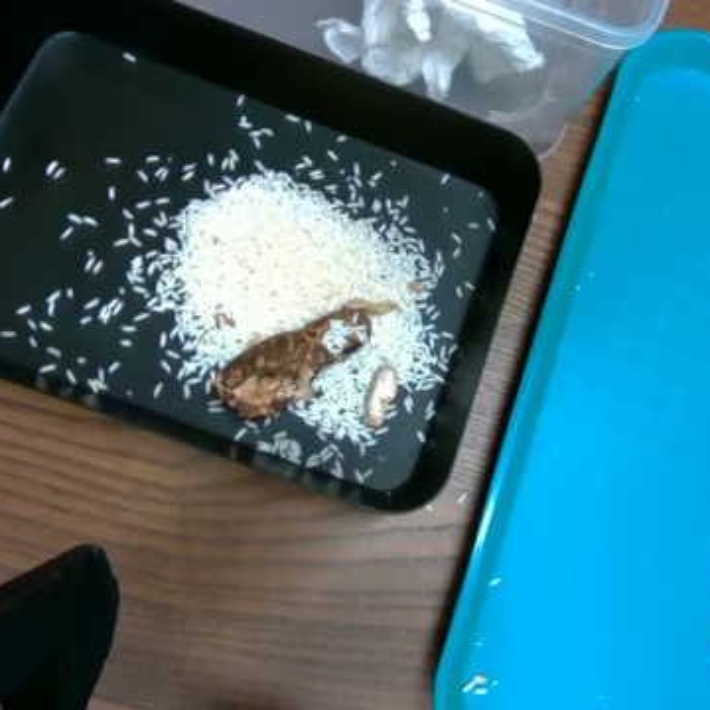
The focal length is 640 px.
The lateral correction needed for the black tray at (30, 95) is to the left.
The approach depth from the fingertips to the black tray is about 26.4 cm.
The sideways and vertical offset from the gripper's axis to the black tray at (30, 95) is 19.3 cm to the left and 5.0 cm up.
